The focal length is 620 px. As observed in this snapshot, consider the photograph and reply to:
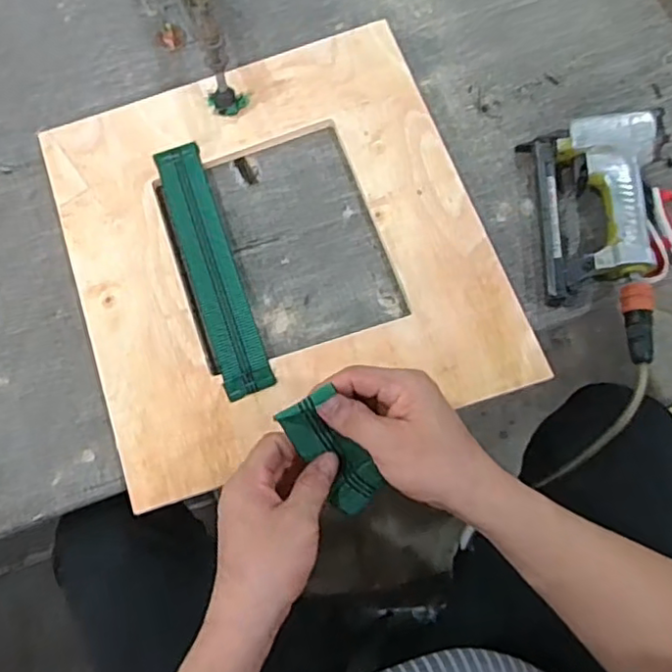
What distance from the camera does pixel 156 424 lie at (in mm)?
577

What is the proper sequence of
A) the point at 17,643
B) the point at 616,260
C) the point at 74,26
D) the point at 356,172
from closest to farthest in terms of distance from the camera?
the point at 616,260
the point at 356,172
the point at 74,26
the point at 17,643

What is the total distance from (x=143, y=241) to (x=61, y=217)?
0.092 meters

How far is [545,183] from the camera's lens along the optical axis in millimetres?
628

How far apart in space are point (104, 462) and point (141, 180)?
0.949ft

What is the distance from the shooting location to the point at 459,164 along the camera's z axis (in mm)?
659

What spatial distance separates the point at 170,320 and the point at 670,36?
2.079ft

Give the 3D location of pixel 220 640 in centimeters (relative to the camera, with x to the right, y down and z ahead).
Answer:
(-7.2, 19.1, 38.9)

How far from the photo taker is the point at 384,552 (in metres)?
1.047

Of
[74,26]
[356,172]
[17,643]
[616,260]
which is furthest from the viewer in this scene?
[17,643]

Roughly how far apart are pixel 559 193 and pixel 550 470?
287 mm

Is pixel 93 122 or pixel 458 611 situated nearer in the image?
pixel 93 122

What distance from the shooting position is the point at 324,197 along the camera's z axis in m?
0.658

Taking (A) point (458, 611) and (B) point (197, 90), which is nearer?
(B) point (197, 90)

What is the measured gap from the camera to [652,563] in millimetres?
425

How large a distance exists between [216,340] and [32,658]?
0.774 m

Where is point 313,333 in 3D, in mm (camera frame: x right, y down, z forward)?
(-22, -2, 614)

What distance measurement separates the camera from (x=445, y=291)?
60.8 centimetres

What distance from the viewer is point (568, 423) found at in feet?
2.161

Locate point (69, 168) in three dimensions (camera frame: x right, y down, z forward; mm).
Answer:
(-281, -177, 652)

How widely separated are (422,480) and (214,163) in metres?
0.415

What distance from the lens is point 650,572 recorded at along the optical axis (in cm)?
41.9

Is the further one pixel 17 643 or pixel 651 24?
pixel 17 643
